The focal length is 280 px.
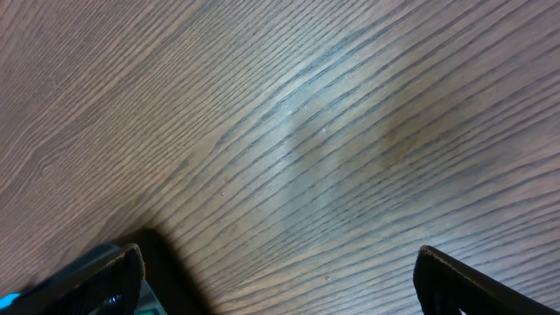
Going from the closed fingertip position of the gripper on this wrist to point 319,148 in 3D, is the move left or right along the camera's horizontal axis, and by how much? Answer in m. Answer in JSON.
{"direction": "right", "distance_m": 0.031}

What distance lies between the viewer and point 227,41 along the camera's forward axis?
0.689 ft

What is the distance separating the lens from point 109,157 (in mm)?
263

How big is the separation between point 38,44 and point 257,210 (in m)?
0.254

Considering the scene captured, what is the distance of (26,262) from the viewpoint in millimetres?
326

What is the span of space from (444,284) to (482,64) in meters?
0.151

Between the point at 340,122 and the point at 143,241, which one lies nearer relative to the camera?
the point at 340,122

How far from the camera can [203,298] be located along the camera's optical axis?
26.5cm

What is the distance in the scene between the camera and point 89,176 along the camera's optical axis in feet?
0.899

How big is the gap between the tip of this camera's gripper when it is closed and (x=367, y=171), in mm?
127

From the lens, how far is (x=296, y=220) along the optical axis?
0.224 metres

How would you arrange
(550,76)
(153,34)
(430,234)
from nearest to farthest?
1. (550,76)
2. (430,234)
3. (153,34)

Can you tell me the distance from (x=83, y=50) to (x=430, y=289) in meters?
0.301

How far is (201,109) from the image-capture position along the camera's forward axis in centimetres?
22.7

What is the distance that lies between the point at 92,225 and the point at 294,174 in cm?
22.0

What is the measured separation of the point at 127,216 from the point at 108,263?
0.717 feet

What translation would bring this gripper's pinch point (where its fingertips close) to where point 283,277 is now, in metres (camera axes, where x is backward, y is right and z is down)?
(-0.142, 0.006, 0.067)

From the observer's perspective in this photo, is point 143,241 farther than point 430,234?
Yes

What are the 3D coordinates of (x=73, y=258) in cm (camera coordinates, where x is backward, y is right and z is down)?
(-30.4, -22.0, 11.1)

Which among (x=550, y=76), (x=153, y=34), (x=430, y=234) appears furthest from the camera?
(x=153, y=34)

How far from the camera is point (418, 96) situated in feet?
0.600

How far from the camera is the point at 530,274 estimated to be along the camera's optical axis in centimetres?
18.6

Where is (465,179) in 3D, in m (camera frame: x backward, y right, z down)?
(-0.185, 0.123, 0.015)

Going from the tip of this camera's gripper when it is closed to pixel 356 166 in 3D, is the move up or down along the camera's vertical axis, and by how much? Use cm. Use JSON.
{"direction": "up", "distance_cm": 2.8}

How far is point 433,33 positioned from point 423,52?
0.039 ft

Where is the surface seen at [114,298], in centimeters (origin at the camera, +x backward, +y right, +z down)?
(-8.0, -4.7, 4.1)

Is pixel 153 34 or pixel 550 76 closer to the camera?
pixel 550 76
